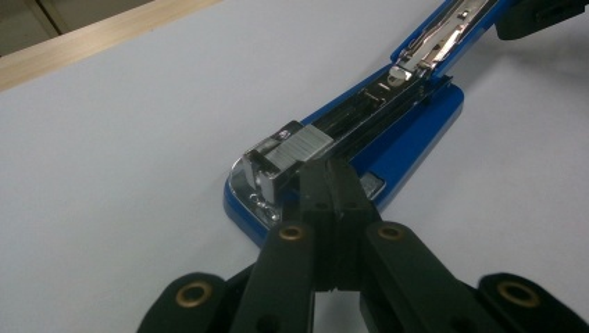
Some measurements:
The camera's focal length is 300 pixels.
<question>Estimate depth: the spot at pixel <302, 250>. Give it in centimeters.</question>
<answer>approximately 6.4 cm</answer>
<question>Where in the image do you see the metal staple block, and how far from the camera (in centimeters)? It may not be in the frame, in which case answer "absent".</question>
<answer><302, 147>, 9.2 cm</answer>
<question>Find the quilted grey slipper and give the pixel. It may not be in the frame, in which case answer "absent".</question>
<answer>absent</answer>
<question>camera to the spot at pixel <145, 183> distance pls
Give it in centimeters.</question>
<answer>approximately 14.2 cm</answer>
